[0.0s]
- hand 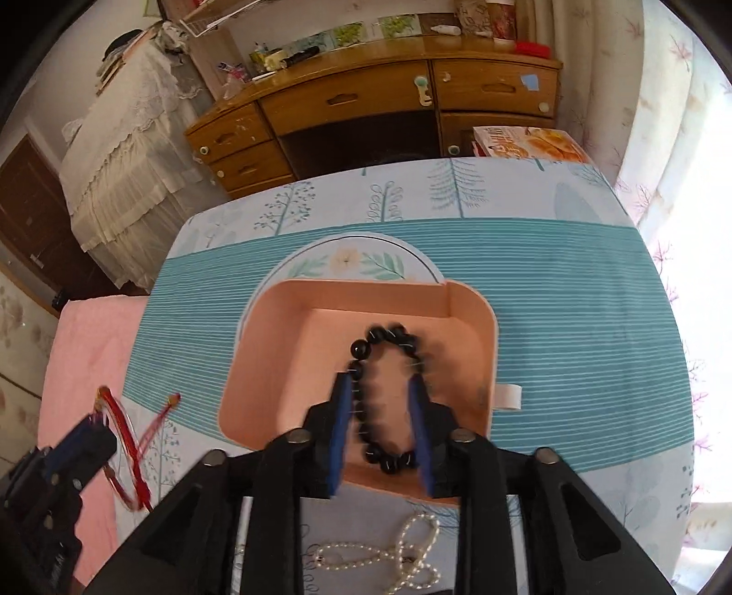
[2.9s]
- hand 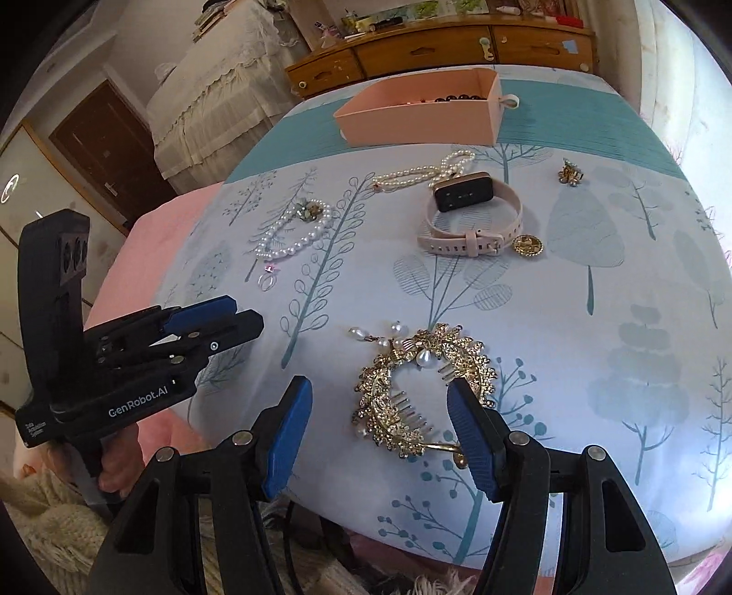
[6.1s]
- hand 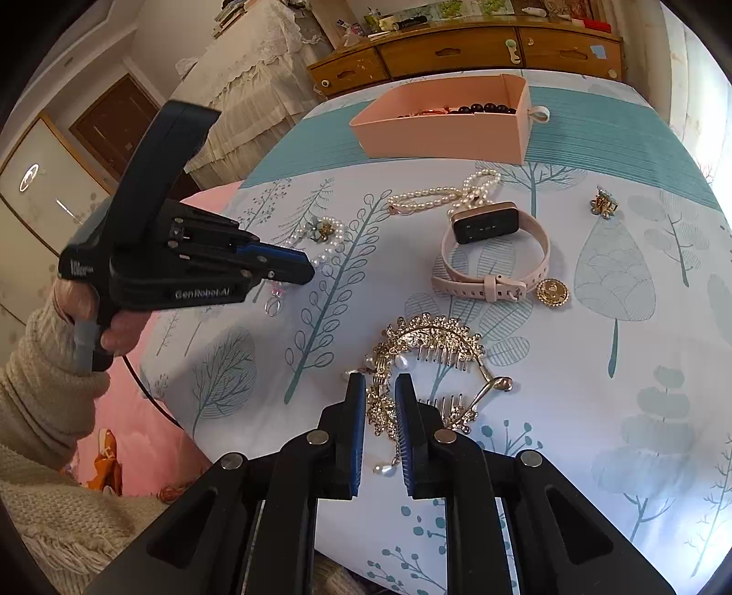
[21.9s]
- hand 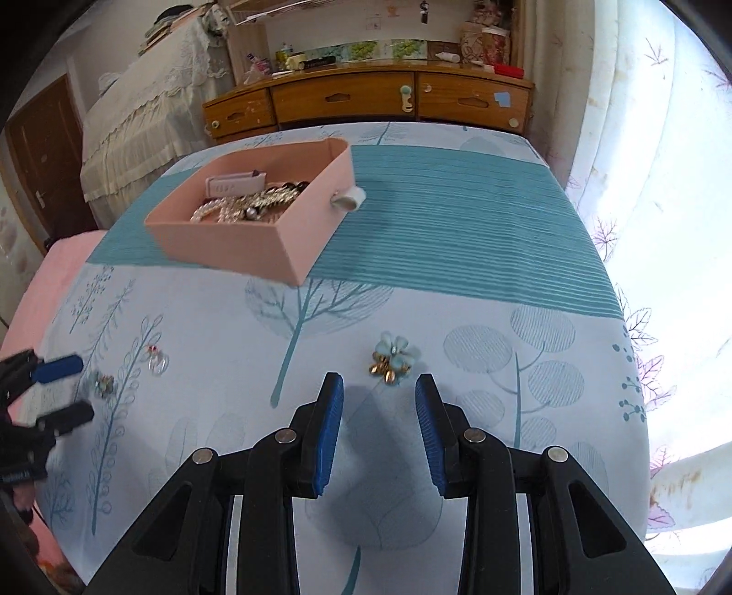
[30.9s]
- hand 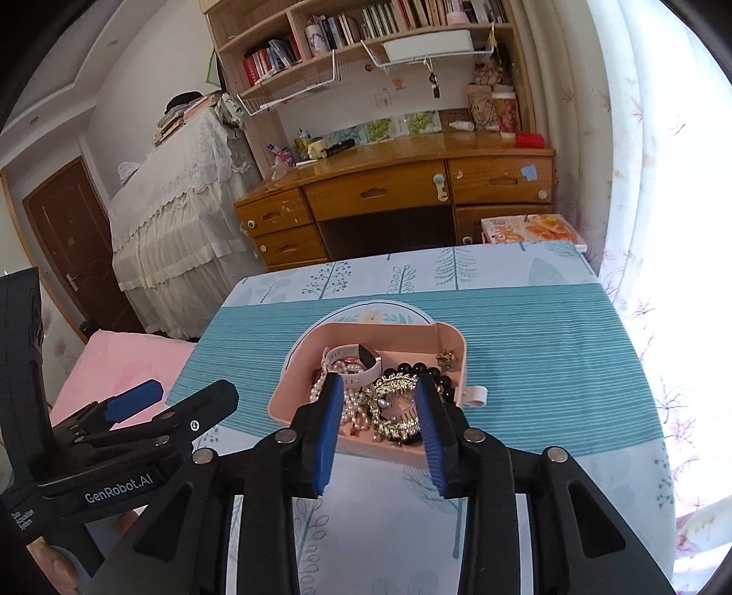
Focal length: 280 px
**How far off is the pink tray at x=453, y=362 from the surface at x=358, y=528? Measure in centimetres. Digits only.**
17.9

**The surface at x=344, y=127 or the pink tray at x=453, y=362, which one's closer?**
pink tray at x=453, y=362

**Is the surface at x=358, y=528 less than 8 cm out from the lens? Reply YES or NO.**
NO

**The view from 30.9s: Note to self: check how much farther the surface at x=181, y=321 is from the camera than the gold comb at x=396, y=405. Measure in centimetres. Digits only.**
119.5

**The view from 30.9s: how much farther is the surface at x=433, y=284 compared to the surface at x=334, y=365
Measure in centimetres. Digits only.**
8.8

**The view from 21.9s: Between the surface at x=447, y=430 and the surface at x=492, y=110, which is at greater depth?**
surface at x=492, y=110

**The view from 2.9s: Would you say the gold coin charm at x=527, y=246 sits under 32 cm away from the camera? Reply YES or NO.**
YES

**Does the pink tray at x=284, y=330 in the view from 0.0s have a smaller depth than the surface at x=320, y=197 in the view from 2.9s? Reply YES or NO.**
YES

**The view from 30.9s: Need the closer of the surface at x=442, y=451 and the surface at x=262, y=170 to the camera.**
surface at x=442, y=451

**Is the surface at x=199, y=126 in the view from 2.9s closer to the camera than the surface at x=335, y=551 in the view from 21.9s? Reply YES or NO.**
NO

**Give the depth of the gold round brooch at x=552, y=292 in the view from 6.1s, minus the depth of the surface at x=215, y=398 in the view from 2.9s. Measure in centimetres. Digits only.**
-6.0

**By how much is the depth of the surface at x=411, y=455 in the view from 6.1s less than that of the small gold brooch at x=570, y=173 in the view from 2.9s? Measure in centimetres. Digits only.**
9.4

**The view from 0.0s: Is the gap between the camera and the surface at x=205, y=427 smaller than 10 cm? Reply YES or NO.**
NO

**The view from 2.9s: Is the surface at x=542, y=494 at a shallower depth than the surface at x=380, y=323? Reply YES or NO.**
YES

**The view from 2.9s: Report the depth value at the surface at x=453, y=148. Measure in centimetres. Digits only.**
24.1

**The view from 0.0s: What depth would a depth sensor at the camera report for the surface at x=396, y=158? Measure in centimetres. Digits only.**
75.8

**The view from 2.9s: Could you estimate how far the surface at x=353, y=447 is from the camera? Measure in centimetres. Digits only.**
15.0

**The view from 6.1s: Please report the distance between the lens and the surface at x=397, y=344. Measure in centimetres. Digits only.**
16.9

